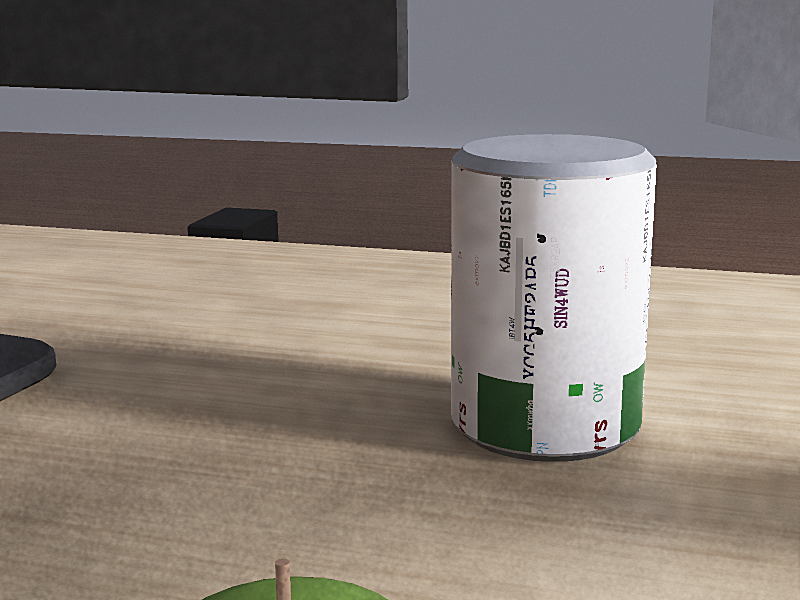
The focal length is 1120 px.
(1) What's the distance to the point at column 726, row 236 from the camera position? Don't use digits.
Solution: Three thousand two hundred eighty-five millimetres.
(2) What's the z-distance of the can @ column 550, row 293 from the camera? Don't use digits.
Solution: Three hundred eighty-six millimetres.
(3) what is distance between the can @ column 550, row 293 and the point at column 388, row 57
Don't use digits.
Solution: One hundred nine millimetres.
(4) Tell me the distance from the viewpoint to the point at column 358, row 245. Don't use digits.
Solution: Three thousand two hundred twenty-eight millimetres.
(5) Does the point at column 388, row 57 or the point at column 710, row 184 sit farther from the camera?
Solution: The point at column 710, row 184.
